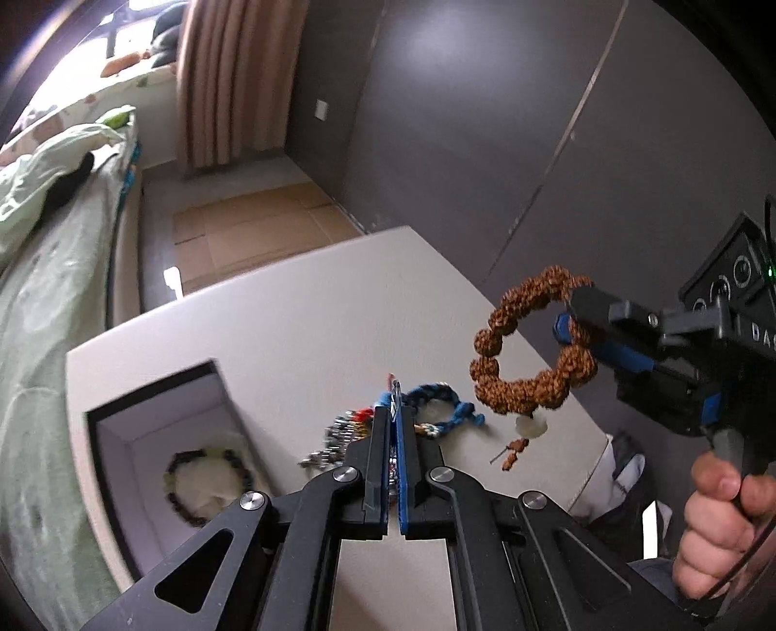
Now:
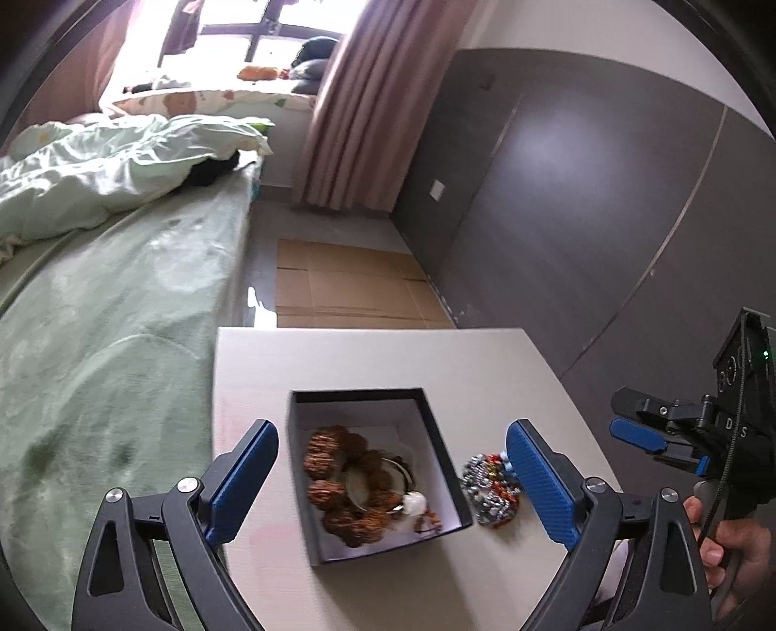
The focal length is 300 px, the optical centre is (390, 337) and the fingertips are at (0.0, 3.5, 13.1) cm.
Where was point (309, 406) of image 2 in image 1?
[112, 420]
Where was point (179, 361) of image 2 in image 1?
[46, 405]
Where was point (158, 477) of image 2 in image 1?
[57, 527]
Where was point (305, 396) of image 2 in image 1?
[98, 413]
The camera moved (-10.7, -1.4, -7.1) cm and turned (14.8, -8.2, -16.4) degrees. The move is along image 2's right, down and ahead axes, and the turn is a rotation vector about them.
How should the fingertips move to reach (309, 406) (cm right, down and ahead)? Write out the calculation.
Same point in image 1: (112, 420)
Lens distortion: too large to triangulate
Depth ~ 19.7 cm
Right of the camera ~ -5.5 cm
Down from the camera ~ 4.8 cm
Offset = (right, down, depth) - fingertips = (-5.5, 4.8, 19.7) - (0.0, 3.5, 13.1) = (-5.5, 1.3, 6.6) cm
Between the fingers? no
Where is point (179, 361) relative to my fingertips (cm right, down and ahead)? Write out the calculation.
Same point in image 1: (46, 405)
Lens distortion: too large to triangulate
Depth ~ 22.6 cm
Right of the camera ~ -19.5 cm
Down from the camera ~ 2.2 cm
Offset = (right, down, depth) - fingertips = (-19.5, 2.2, 22.6) - (0.0, 3.5, 13.1) = (-19.5, -1.3, 9.5) cm
Between the fingers? no
